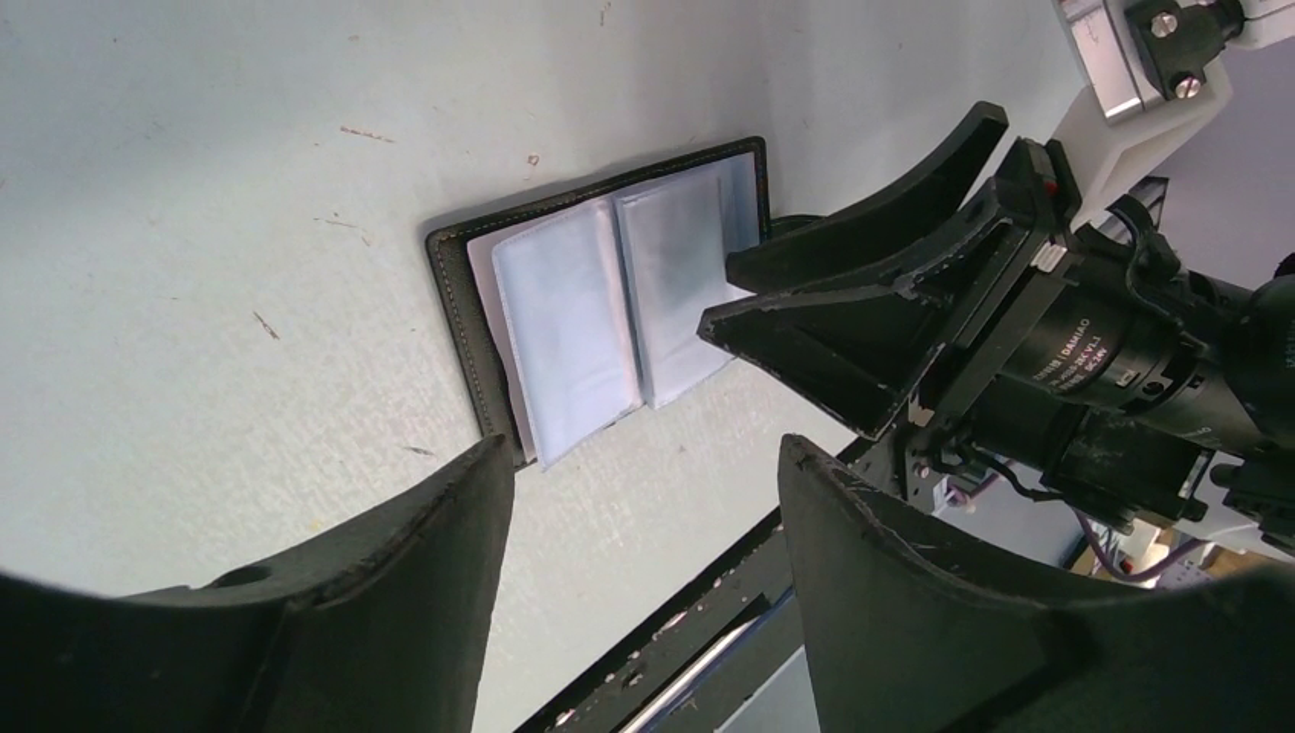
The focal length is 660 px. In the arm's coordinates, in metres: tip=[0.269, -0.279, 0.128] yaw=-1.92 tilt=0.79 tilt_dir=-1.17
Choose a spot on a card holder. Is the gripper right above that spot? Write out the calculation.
Card holder: pixel (487, 286)
Where the gripper would land: (453, 324)
Gap right in the image ≈ 0.014 m
Gap up in the image ≈ 0.012 m
Image right, in the arm's axes = (cos(yaw), sin(yaw)) = (cos(-1.92), sin(-1.92)) = (-0.342, -0.940)
Image up, in the arm's axes = (-sin(yaw), cos(yaw)) = (0.940, -0.342)
Move = gap right × image right + gap up × image up = 0.014 × (-0.342, -0.940) + 0.012 × (0.940, -0.342) = (0.006, -0.017) m
Target = tip + move = (0.269, -0.279) + (0.006, -0.017) = (0.275, -0.296) m
Length of the move = √(0.006² + (-0.017)²) = 0.018 m
Lined up (within 0.02 m)? 0.018 < 0.02, so yes
